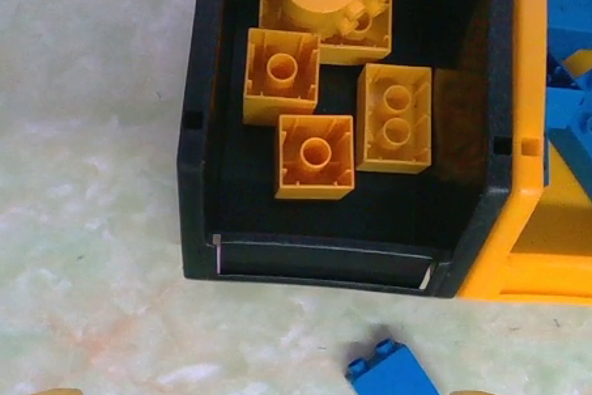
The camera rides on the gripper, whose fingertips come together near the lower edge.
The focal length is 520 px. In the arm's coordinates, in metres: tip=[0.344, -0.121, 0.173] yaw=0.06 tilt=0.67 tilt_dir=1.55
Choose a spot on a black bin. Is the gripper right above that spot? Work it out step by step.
Black bin: at (194, 173)
Spot straight below the gripper: (247, 334)
Error right in the picture ≈ -0.021 m
Error up in the picture ≈ 0.060 m
Picture right, in the arm's axes = (cos(yaw), sin(yaw)) = (cos(0.06), sin(0.06)) = (0.998, 0.060)
Picture up, in the arm's axes = (-sin(yaw), cos(yaw)) = (-0.060, 0.998)
Move = error right * picture right + error up * picture up = -0.021 * (0.998, 0.060) + 0.060 * (-0.060, 0.998) = (-0.025, 0.059) m
Target = tip + move = (0.344, -0.121) + (-0.025, 0.059) = (0.319, -0.062) m
Length of the move = sqrt((-0.025)^2 + 0.059^2) = 0.064 m
Lined up (within 0.02 m)? 0.064 >= 0.02, so no
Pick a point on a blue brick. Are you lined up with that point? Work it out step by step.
Blue brick: at (397, 394)
Spot straight below the gripper: (247, 334)
Error right in the picture ≈ 0.070 m
Error up in the picture ≈ -0.026 m
Picture right, in the arm's axes = (cos(yaw), sin(yaw)) = (cos(0.06), sin(0.06)) = (0.998, 0.060)
Picture up, in the arm's axes = (-sin(yaw), cos(yaw)) = (-0.060, 0.998)
Move = error right * picture right + error up * picture up = 0.070 * (0.998, 0.060) + (-0.026) * (-0.060, 0.998) = (0.071, -0.022) m
Target = tip + move = (0.344, -0.121) + (0.071, -0.022) = (0.415, -0.143) m
Length of the move = sqrt(0.071^2 + (-0.022)^2) = 0.074 m
Lined up (within 0.02 m)? 0.074 >= 0.02, so no
